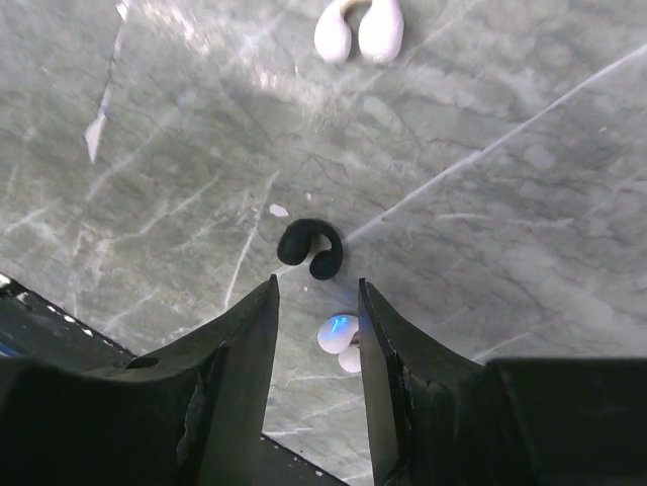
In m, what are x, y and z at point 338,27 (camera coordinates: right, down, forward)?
(0.002, -0.066, 0.122)

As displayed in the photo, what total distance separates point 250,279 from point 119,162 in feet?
0.254

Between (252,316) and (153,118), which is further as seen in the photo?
(153,118)

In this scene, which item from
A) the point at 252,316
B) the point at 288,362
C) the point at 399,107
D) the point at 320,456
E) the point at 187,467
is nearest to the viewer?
the point at 187,467

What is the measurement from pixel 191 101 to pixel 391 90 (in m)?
0.077

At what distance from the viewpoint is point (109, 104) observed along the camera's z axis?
16.3 centimetres

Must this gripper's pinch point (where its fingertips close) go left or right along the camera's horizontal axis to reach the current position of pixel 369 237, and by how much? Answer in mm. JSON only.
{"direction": "right", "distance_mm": 21}

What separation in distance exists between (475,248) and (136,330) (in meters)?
0.184

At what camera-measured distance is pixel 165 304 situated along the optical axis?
206 millimetres

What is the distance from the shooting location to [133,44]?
149 millimetres

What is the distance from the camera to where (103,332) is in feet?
0.751

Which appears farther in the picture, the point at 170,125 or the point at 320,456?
the point at 320,456

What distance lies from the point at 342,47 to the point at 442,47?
0.032 m

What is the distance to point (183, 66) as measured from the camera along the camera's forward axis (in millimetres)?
148

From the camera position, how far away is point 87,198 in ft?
0.616

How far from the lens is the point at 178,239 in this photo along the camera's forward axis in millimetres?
185

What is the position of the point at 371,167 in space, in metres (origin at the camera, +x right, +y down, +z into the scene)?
(0.015, -0.027, 0.147)

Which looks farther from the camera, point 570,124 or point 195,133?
point 195,133

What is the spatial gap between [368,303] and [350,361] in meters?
0.071

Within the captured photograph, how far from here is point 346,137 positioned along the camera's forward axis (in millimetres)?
145

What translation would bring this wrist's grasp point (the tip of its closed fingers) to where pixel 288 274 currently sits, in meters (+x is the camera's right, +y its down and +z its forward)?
(-0.014, -0.003, 0.029)

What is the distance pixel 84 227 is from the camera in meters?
0.196

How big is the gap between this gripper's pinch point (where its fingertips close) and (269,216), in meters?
0.040

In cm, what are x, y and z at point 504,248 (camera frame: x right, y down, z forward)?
(6.5, 0.3, 14.9)

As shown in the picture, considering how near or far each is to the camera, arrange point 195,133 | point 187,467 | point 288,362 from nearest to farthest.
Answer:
1. point 187,467
2. point 195,133
3. point 288,362

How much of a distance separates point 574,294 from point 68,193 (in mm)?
227

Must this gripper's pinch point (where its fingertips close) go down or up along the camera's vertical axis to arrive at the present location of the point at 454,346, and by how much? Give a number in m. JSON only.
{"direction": "down", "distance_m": 0.028}
